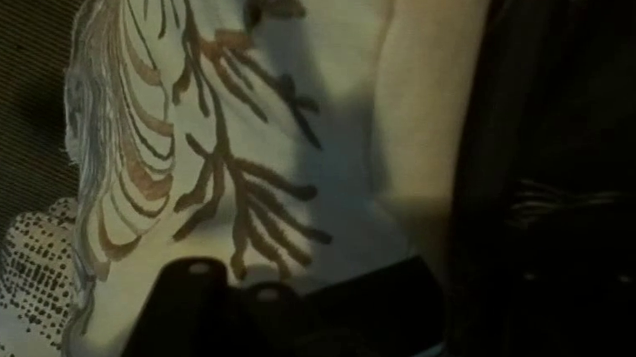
(1) Which lies at a shorter distance from the camera: point 18,7 or point 416,243?
Solution: Should be point 416,243.
(2) Along the viewing direction, how far away is point 184,314, in centimeters?
Solution: About 10.9 centimeters.
(3) Which is the closer of the two, point 11,13 or point 403,260?
Solution: Pretty sure it's point 403,260.
(4) Which of the two, point 410,238 or point 27,15, is further from the camera?
Solution: Point 27,15.
